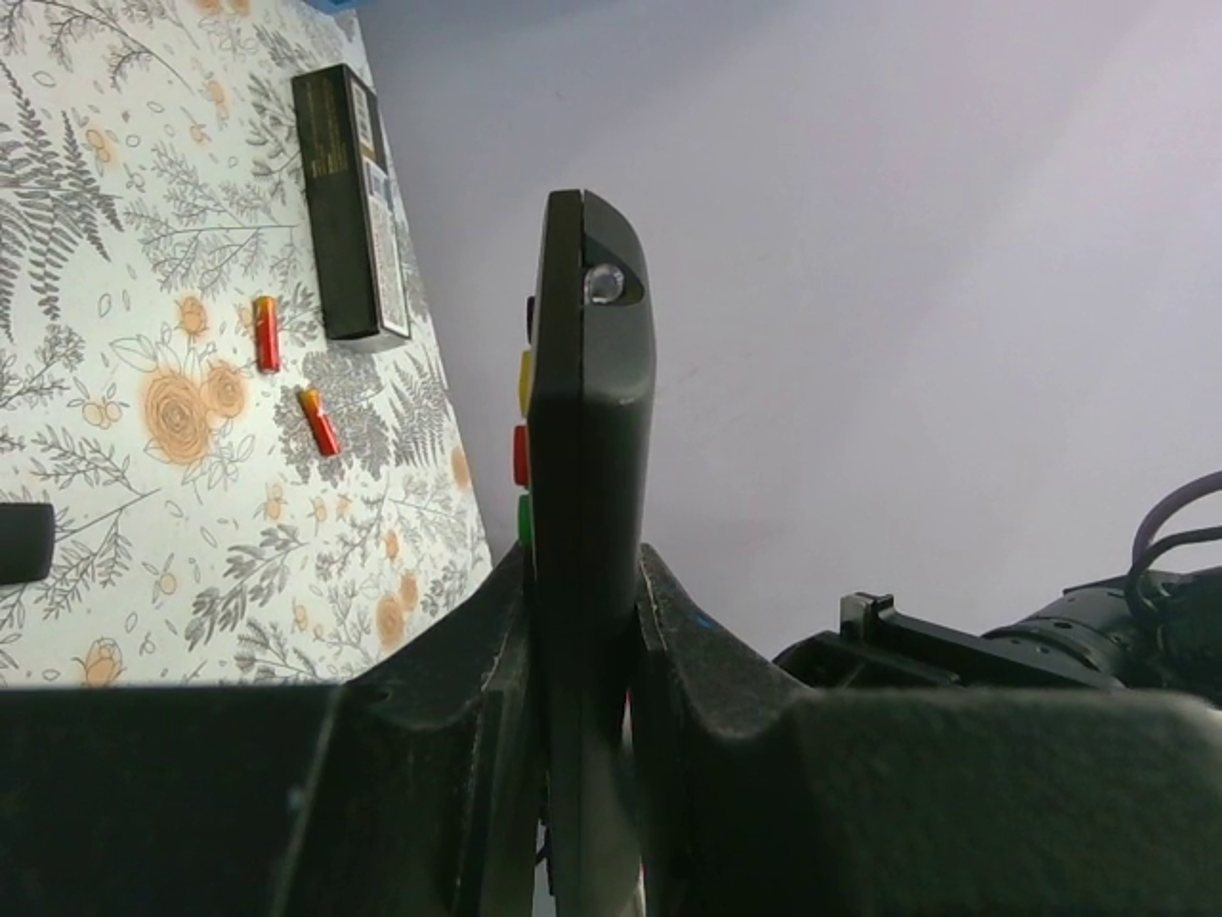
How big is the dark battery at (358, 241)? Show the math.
True span ≈ 19.1 cm
Edge pixels: (334, 68), (374, 350)
Apparent span = sqrt((374 - 334)^2 + (350 - 68)^2) = 285 px
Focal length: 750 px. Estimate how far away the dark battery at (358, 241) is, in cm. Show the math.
Depth = focal length * true span / apparent span = 750 * 19.1 / 285 = 50.3 cm
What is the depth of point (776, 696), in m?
0.07
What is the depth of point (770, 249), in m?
0.69
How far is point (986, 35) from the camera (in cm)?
62.0
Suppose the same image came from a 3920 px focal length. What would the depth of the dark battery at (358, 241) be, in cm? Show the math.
Depth = focal length * true span / apparent span = 3920 * 19.1 / 285 = 262.7 cm
